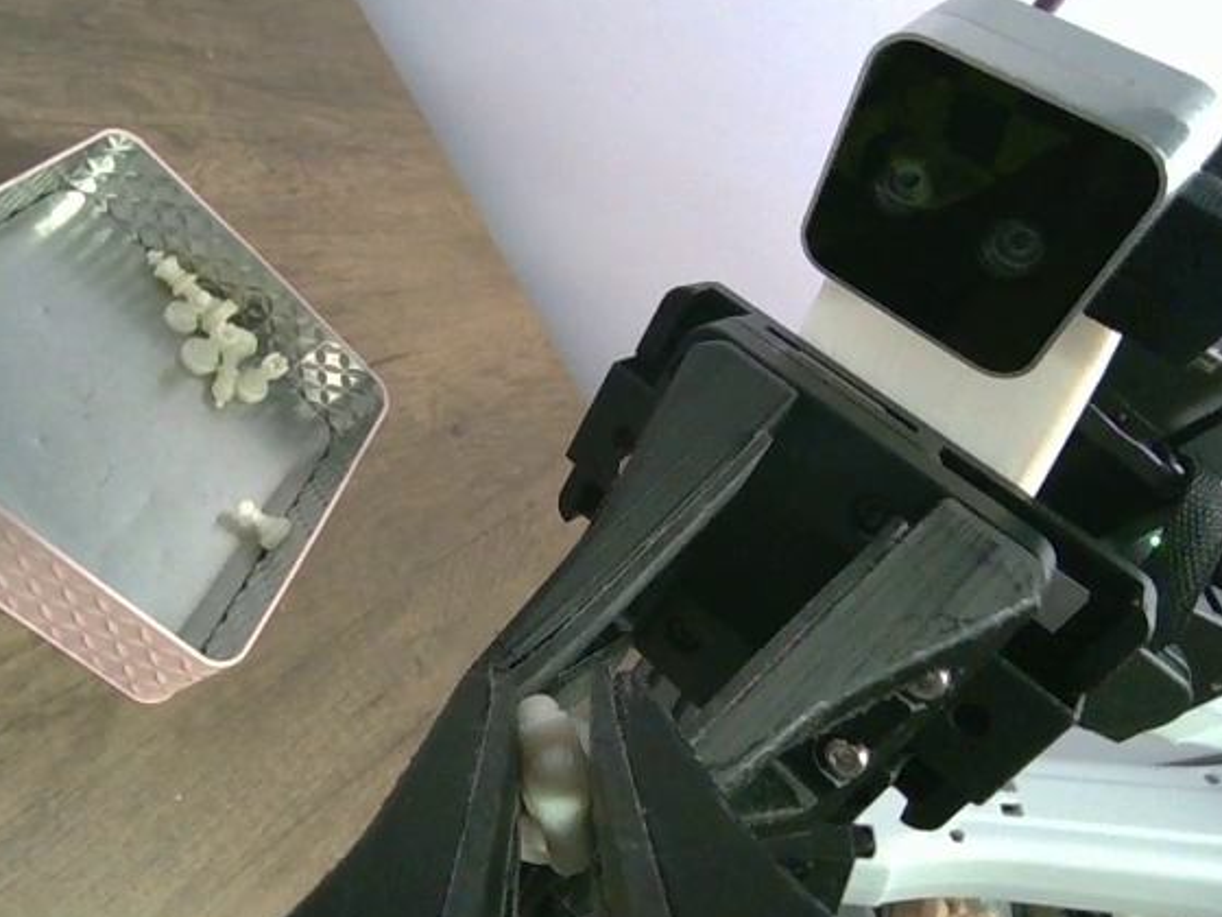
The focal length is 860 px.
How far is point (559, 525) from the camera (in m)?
0.57
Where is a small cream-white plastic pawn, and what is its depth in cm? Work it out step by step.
Pixel: (553, 754)
Opposite edges: (549, 696), (561, 875)
Apparent size = sqrt((561 - 549)^2 + (875 - 696)^2) = 179 px
Real size ≈ 1.7 cm
Depth = focal length * real size / apparent size = 860 * 1.7 / 179 = 8.2 cm
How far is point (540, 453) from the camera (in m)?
0.59
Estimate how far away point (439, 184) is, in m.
0.64
